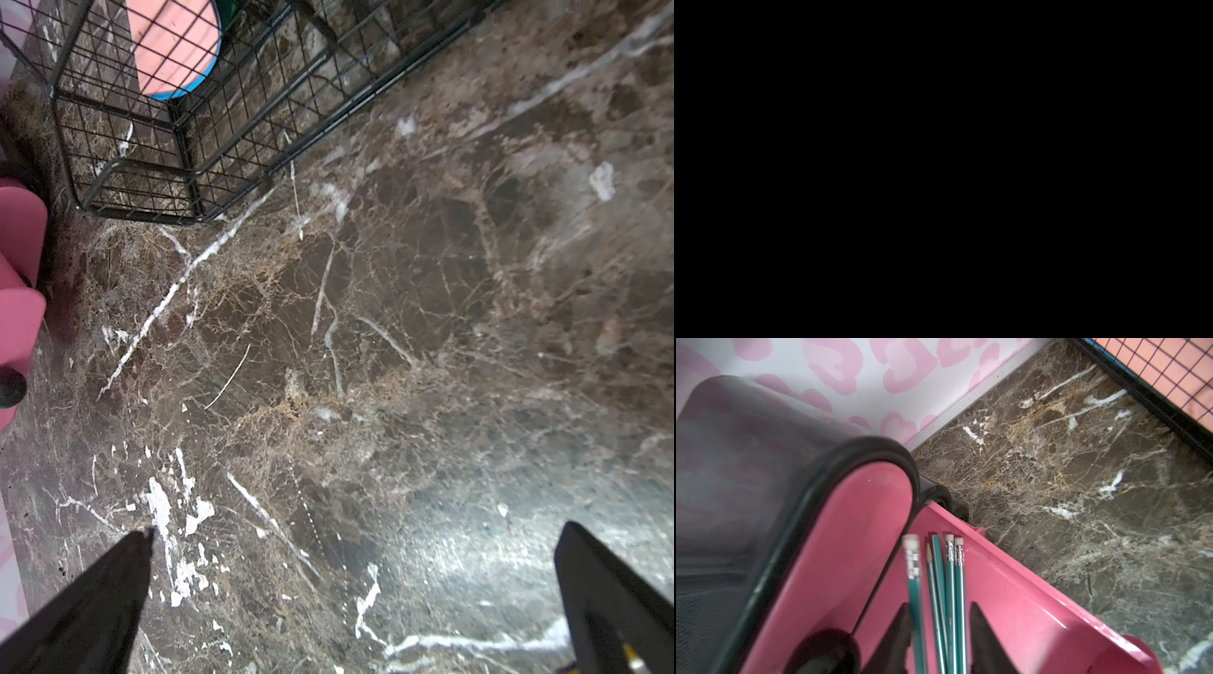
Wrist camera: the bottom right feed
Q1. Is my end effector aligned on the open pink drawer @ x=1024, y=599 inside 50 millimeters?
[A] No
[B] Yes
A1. [A]

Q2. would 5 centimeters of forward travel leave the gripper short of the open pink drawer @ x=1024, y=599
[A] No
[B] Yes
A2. [A]

